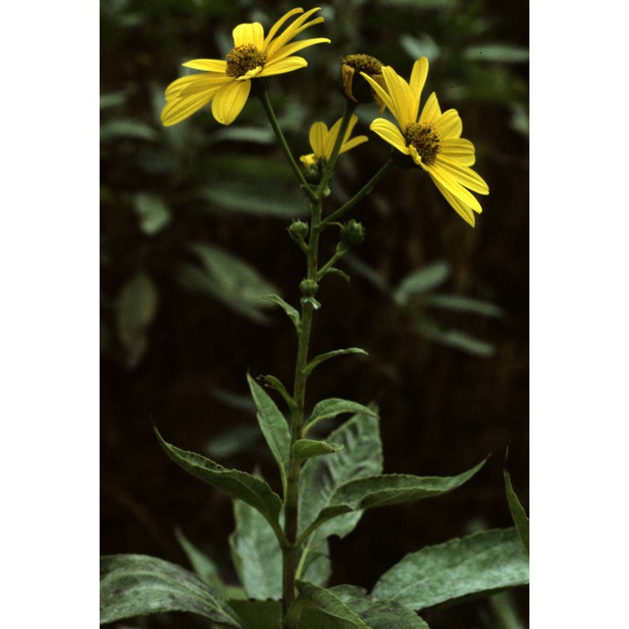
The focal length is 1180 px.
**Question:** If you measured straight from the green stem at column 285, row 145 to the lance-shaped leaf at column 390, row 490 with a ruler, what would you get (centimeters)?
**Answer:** Somewhere around 12.6 centimetres.

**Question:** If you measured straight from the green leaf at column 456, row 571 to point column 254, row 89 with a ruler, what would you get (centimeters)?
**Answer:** Somewhere around 20.3 centimetres.

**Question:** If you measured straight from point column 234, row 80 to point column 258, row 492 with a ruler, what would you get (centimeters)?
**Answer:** Somewhere around 14.5 centimetres.

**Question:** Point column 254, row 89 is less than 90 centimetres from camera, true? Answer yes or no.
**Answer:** Yes.

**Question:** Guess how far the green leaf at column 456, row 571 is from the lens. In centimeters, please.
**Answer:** Roughly 46.7 centimetres from the viewpoint.

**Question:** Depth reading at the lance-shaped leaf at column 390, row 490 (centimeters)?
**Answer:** I'd say 41.5 centimetres.

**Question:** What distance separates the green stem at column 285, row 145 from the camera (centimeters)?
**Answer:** That's 40.2 centimetres.

